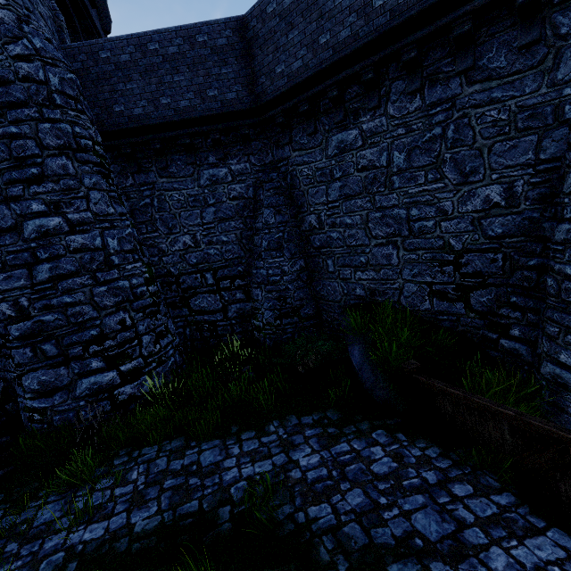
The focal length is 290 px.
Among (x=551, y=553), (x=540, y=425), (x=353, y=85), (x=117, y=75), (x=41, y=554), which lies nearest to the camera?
(x=551, y=553)

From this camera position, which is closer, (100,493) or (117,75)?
(100,493)

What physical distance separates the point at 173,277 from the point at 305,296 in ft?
16.8

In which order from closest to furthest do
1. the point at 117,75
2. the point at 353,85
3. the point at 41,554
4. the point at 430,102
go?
the point at 41,554 < the point at 430,102 < the point at 353,85 < the point at 117,75

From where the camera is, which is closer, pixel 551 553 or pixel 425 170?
pixel 551 553

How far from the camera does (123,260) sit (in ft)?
26.0

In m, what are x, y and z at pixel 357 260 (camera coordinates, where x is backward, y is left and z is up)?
(-8.84, -2.22, 0.79)

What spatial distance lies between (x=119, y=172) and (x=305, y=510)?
439 inches

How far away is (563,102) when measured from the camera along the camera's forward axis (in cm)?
516

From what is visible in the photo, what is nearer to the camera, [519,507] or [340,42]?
[519,507]

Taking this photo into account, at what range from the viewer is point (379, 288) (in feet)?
28.2

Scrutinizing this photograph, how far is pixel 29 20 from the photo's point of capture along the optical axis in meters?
7.18

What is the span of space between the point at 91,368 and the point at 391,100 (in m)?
10.3

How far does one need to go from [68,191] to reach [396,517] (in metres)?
9.55

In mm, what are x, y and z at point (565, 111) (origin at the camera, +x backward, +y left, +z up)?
(-5172, -5067, 3160)

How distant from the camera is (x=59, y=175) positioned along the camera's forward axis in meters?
7.14

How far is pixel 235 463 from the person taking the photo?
213 inches

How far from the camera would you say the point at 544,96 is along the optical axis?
529cm

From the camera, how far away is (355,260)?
29.2ft

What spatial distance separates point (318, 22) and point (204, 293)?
29.1 ft

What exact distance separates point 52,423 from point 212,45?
38.3 feet

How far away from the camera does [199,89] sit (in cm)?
908

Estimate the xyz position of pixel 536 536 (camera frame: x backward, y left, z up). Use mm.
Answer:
(-3438, -3024, -3024)
